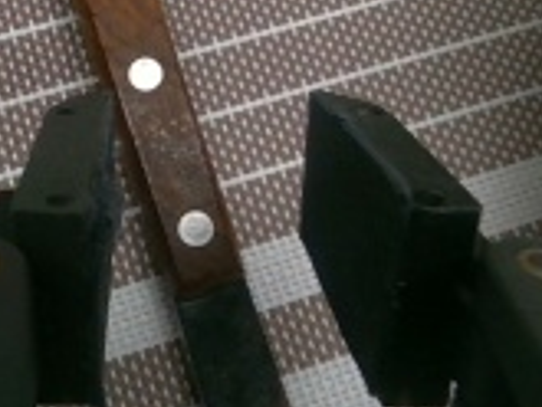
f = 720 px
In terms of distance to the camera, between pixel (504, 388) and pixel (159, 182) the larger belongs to pixel (159, 182).
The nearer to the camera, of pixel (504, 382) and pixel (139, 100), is pixel (504, 382).
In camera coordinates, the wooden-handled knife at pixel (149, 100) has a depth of 120 mm.
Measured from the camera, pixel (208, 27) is 135 mm away.
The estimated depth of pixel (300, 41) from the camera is 138 mm.
